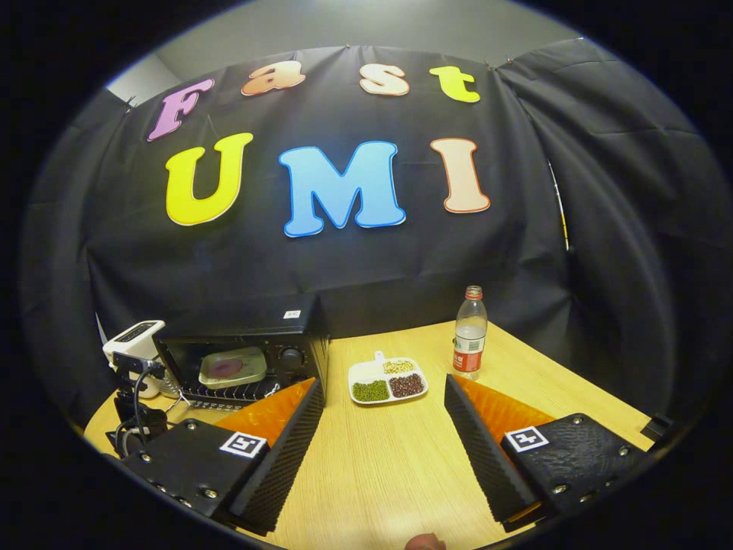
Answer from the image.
Q1. The spot at pixel (472, 178) is how far from the camera? Answer in a sentence.
A1. It's about 66.4 cm away.

Q2. Find the depth of the spot at pixel (355, 428). Tell me briefly.
A2. 33.6 cm or so.

Q3. Depth of the spot at pixel (374, 266) from the viewer? Answer in a sentence.
A3. I'd say 66.5 cm.

Q4. Farther one, the spot at pixel (201, 319) or the spot at pixel (476, 137)? Tell me briefly.
A4. Probably the spot at pixel (476, 137).

Q5. Are the camera and the spot at pixel (350, 119) less than 33 cm apart?
A5. no

Q6. i need the depth for the spot at pixel (568, 189)
Answer in a sentence.
A6. I'd say 60.0 cm.

Q7. How much distance lies between the spot at pixel (472, 178) and the spot at pixel (374, 266), point to point? Tell me briefly.
A7. About 44.7 cm apart.

